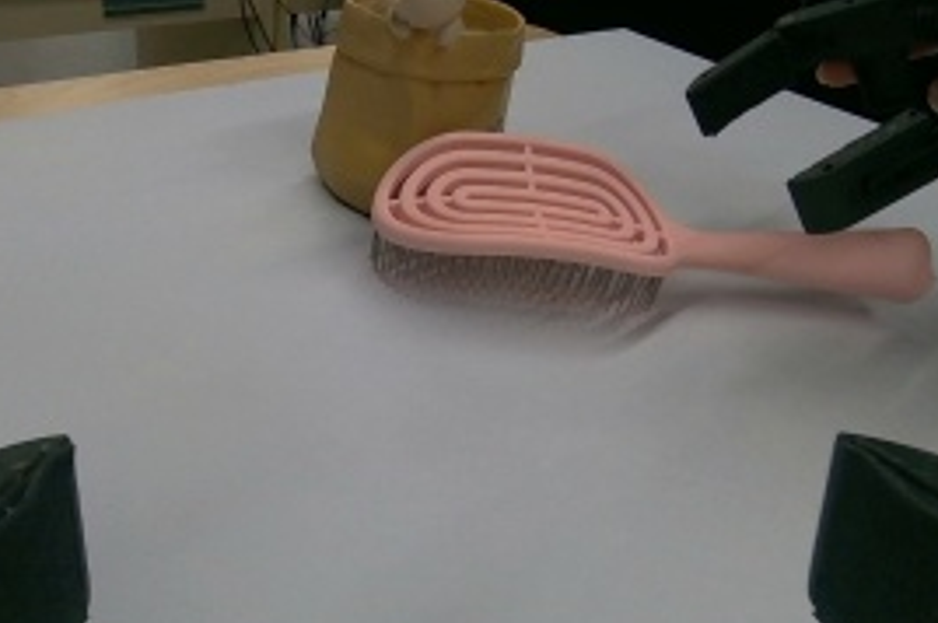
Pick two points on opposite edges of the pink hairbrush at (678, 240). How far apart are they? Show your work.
Actual span ≈ 21.6 cm
Edge pixels: (376, 203), (929, 272)
Span in the image = √((929 - 376)² + (272 - 203)²) = 557 px
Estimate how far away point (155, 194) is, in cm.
32.3
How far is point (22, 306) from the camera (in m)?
0.253
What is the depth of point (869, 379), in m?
0.285
